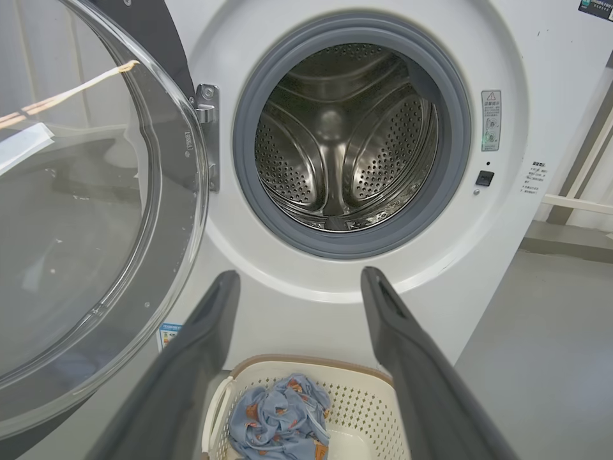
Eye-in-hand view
What is the depth value of the point at 205,260 (millimeters)? No need to be exact. Number only.
Answer:
471
Let me know the depth of the point at 446,407. (in millimeters) No need to be exact. Number only.
Answer:
63
Quick sanity check: the point at 198,226 more than 200 mm out from the camera?
Answer:
yes
Quick one: depth of the point at 567,181 (millimeters)? No need to be exact. Number only.
Answer:
1241
What's the camera depth reading for the point at 207,233 (millimeters)? No need to be exact. Number only.
Answer:
450
Camera-to-point at 298,35 range (millimeters)? No need to be exact. Number only.
Answer:
350
Camera distance of the point at 568,411 (millimeters)? No need to be exact. Number only.
Answer:
644
